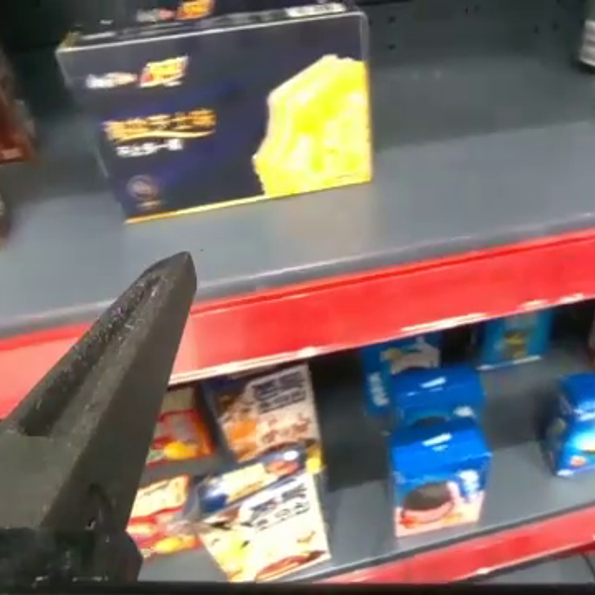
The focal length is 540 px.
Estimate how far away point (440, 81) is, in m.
0.47
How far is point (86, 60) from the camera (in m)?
0.26
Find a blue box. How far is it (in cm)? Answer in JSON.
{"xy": [222, 108], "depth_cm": 28.9}
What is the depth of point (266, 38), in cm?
27.3
